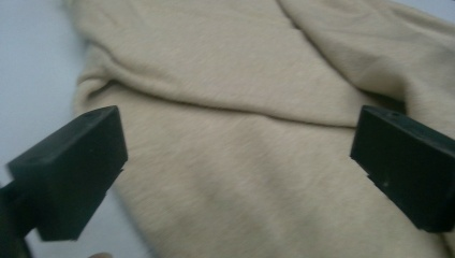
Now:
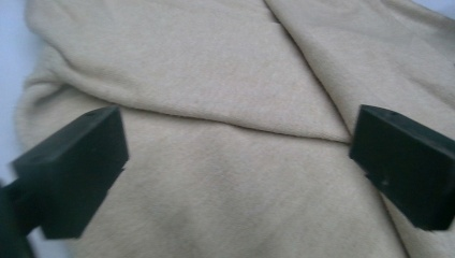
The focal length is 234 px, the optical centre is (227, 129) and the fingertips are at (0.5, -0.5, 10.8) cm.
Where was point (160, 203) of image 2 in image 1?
[210, 180]
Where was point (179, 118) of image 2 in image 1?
[218, 110]
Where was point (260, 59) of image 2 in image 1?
[284, 60]
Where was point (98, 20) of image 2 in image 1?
[135, 26]
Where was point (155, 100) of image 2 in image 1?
[195, 93]
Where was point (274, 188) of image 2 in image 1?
[311, 170]
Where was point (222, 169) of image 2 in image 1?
[262, 153]
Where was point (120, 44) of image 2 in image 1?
[157, 46]
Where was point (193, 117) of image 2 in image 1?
[230, 109]
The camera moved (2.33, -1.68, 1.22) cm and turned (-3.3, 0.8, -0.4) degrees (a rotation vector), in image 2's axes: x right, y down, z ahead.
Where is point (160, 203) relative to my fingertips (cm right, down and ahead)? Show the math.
Same point in image 1: (210, 180)
Lens distortion: small
Corrected for the turn = (210, 180) rotated by (3.3, -0.8, 0.4) degrees = (207, 166)
Parallax in x = 207 − 160 = 47 px
Pixels from centre = 207 − 227 = -20 px
Depth = (focal length × move right − pixels from centre × move ahead) / parallax = (234 × 2.33 − (-20) × 1.22) / 47 = (545.22 − (-24.4)) / 47 = 569.62 / 47 = 12.1 cm
Right of the camera = (x − centre x) × depth / focal length = (160 − 227) × 12.1 / 234 = -3.5 cm
Down from the camera = (y − centre y) × depth / focal length = (203 − 129) × 12.1 / 234 = 3.8 cm
From the fingertips = (right, down, depth) − fingertips = (-3.5, 3.8, 12.1) − (0.5, -0.5, 10.8) = (-4.0, 4.3, 1.3) cm
Between the fingers? no
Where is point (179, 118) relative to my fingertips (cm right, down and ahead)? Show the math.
Same point in image 1: (218, 110)
Lens distortion: small
Corrected for the turn = (218, 110) rotated by (3.3, -0.8, 0.4) degrees = (215, 96)
Parallax in x = 215 − 179 = 36 px
Pixels from centre = 215 − 227 = -12 px
Depth = (focal length × move right − pixels from centre × move ahead) / parallax = (234 × 2.33 − (-12) × 1.22) / 36 = (545.22 − (-14.64)) / 36 = 559.86 / 36 = 15.6 cm
Right of the camera = (x − centre x) × depth / focal length = (179 − 227) × 15.6 / 234 = -3.2 cm
Down from the camera = (y − centre y) × depth / focal length = (118 − 129) × 15.6 / 234 = -0.7 cm
From the fingertips = (right, down, depth) − fingertips = (-3.2, -0.7, 15.6) − (0.5, -0.5, 10.8) = (-3.7, -0.2, 4.8) cm
Between the fingers? no
